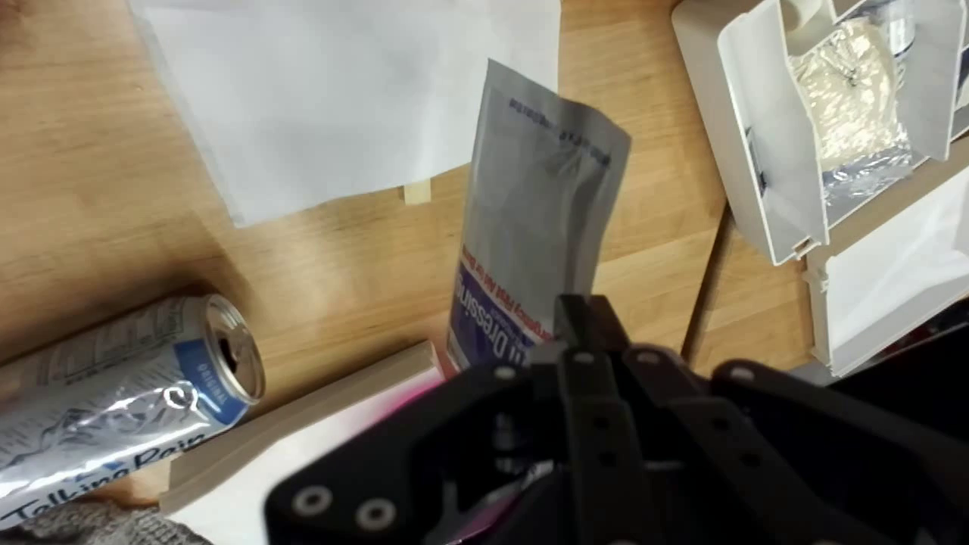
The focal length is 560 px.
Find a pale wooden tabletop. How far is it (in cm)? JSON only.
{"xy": [362, 257], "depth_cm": 29.8}
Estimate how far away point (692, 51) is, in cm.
27.9
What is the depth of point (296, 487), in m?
0.09
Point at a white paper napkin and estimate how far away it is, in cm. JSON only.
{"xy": [341, 90], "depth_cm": 23.6}
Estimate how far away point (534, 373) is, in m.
0.13
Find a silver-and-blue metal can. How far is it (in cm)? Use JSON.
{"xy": [129, 393], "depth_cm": 22.5}
